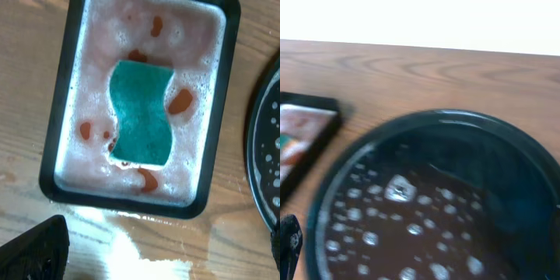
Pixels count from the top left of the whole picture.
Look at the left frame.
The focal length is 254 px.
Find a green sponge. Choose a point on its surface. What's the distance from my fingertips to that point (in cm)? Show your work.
Where the fingertips would meet: at (168, 229), depth ≈ 9.5 cm
Green sponge: at (143, 113), depth ≈ 28.9 cm
Forward = object depth - fingertip depth = 28.9 - 9.5 = 19.4 cm
Right of the fingertips ≈ -3.0 cm
Down from the fingertips ≈ -6.5 cm
Distance = √(forward² + right² + down²) = √(19.4² + (-3.0)² + (-6.5)²) = 20.7 cm
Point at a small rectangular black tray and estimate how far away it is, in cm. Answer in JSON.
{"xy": [60, 156], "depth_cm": 29.3}
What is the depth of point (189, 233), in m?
0.328
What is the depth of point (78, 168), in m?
0.298
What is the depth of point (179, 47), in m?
0.310
